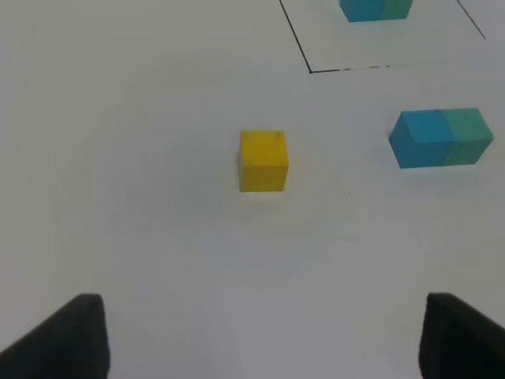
Starting above the yellow cube seen at (263, 161), does the gripper need to move right in the image to reach the teal-green cube seen at (474, 137)?
Yes.
Pulling the teal-green cube seen at (474, 137) to centre it in the picture: is the trailing edge its left or right side?
Right.
If the sky-blue cube seen at (421, 138) slides left in the image, does the sideways gap between it and the yellow cube seen at (263, 161) get smaller?
Yes.
